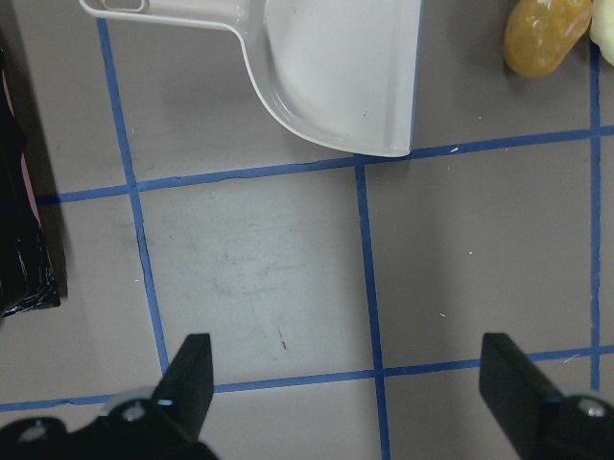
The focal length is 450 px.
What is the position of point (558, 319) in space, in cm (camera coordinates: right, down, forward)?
(26.6, 9.9, 48.8)

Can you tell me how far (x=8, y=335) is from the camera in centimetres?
50.3

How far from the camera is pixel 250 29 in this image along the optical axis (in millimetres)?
431

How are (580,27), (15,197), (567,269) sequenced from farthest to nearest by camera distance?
(567,269) → (15,197) → (580,27)

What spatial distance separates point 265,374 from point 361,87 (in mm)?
326

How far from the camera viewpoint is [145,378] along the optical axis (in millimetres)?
509

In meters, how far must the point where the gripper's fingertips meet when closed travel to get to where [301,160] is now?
0.323

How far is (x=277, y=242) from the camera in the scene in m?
0.478

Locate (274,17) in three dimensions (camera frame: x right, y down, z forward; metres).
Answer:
(-0.039, -0.205, 0.435)

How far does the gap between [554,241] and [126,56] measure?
1.574 feet

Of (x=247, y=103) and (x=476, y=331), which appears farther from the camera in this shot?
(x=476, y=331)

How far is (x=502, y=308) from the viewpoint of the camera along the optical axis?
19.16 inches

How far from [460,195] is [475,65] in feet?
0.423

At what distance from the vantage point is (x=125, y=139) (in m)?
0.461

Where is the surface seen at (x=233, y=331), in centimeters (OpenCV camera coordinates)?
(-9.0, 11.3, 49.7)

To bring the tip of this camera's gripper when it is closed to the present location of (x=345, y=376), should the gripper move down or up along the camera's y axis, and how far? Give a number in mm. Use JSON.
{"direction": "down", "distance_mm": 127}

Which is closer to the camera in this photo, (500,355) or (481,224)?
(500,355)

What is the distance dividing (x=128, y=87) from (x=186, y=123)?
0.068m

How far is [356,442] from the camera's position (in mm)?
519

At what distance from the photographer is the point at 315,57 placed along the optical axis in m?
0.440

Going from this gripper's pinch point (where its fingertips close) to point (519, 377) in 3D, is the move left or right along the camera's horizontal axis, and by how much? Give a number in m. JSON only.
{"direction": "right", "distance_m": 0.042}

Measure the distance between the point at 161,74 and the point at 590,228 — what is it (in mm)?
470

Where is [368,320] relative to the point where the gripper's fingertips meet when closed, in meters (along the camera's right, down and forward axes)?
(0.048, 0.062, 0.333)

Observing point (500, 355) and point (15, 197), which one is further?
point (15, 197)

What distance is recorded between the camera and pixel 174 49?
44.5 cm

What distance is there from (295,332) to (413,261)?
0.497 ft

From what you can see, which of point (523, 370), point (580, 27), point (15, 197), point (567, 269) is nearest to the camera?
point (523, 370)
